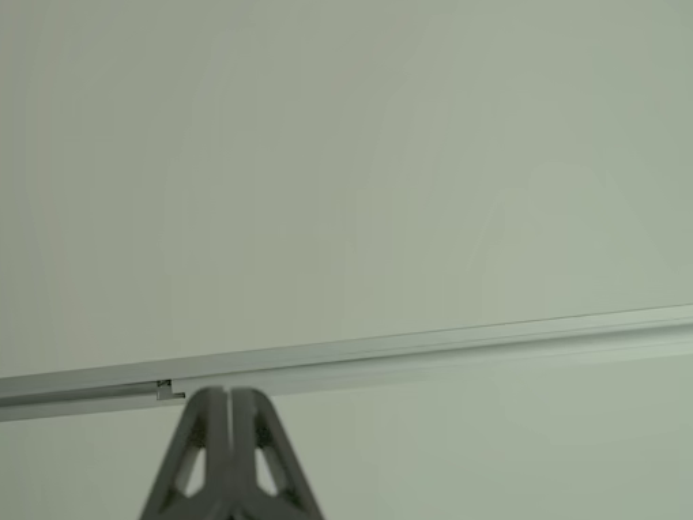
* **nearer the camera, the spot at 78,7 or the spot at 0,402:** spot at 78,7
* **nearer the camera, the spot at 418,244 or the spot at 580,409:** spot at 418,244
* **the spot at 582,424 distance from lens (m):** 0.940
